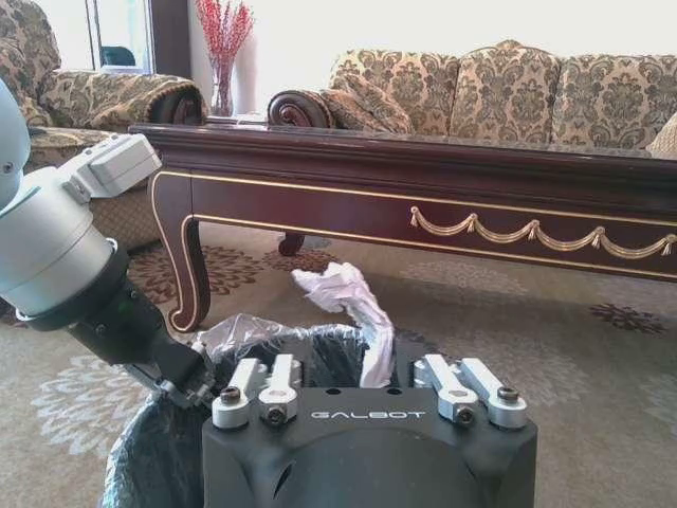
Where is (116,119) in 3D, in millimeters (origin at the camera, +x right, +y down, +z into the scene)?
(-796, -507, 1507)

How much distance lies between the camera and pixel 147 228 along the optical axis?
1.57 m

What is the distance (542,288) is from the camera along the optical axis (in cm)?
149.6

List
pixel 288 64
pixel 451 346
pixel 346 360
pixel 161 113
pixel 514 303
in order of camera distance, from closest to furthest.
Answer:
pixel 346 360 < pixel 451 346 < pixel 514 303 < pixel 161 113 < pixel 288 64

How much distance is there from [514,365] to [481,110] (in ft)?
5.65

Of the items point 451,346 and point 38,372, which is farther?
point 451,346

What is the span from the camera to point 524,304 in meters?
1.35

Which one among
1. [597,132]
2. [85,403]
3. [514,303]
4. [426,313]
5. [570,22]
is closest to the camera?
[85,403]

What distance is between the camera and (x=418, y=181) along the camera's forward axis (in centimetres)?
78.8

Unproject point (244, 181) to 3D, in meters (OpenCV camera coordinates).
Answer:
(-0.191, -0.162, 0.889)

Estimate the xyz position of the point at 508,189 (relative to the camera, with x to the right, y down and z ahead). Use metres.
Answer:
(0.317, -0.122, 0.749)

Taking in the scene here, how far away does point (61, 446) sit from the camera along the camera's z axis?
0.68 m

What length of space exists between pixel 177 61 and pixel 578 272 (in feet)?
9.13

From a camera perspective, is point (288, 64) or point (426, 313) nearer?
point (426, 313)

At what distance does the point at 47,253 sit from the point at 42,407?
2.395 ft

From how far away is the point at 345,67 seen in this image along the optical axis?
244.5 centimetres

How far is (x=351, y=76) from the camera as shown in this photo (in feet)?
6.58

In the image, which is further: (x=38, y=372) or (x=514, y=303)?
(x=514, y=303)

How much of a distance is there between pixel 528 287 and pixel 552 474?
92.1cm

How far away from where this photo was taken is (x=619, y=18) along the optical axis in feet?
7.41

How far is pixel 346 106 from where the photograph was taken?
2.00 m

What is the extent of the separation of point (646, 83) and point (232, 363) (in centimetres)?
254.8

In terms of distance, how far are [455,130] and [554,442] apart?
1889mm
